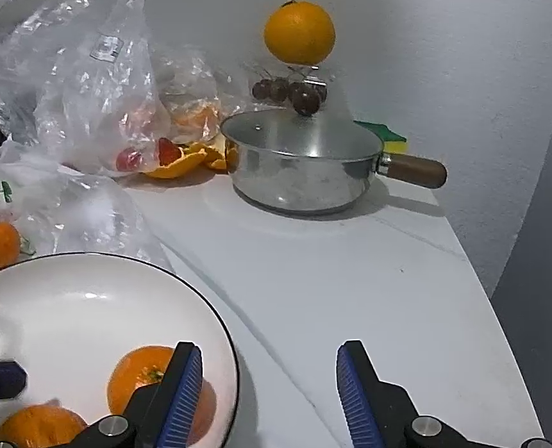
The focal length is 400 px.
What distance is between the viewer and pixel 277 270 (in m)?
0.297

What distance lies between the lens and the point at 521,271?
0.470 metres

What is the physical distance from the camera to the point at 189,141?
0.456 meters

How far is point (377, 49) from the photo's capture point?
584 mm

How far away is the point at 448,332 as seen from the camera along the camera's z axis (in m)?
0.249

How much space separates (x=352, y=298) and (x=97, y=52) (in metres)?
0.359

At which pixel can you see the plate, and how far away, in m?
(50, 271), 0.217 m

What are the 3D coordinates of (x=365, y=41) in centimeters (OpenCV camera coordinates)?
(14.4, -29.6, 58.0)

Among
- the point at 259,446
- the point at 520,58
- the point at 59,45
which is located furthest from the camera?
the point at 520,58

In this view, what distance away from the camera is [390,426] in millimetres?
75

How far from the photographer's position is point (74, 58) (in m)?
0.363

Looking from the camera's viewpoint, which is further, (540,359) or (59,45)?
(540,359)

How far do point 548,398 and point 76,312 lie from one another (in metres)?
0.504

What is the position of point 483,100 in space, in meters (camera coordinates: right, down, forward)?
(0.359, -0.217, 0.594)

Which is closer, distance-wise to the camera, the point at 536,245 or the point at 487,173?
the point at 536,245

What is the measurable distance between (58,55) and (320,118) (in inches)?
11.49

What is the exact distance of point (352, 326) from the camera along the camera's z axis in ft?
0.819

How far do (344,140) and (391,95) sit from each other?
0.903 ft
